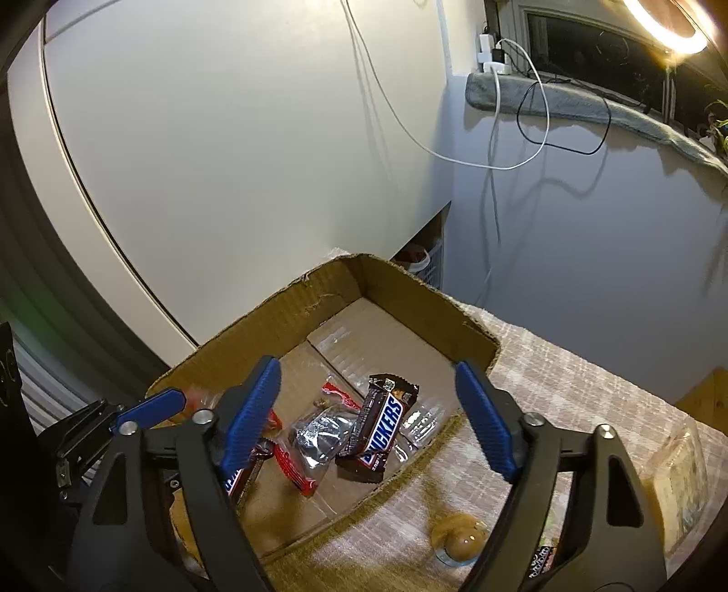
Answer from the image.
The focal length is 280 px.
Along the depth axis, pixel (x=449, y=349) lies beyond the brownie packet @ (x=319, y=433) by 1.8 in.
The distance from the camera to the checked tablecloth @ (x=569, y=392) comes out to 7.4 in.
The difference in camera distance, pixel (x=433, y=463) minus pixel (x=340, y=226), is -8.9 in.
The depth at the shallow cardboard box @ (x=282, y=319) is 9.9 in.
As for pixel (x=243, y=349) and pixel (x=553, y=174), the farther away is pixel (x=553, y=174).
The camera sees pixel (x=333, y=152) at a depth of 13.1 in.
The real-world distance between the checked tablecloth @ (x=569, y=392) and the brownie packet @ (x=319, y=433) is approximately 8.4 in.
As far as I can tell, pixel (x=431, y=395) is 8.4 in from the camera.
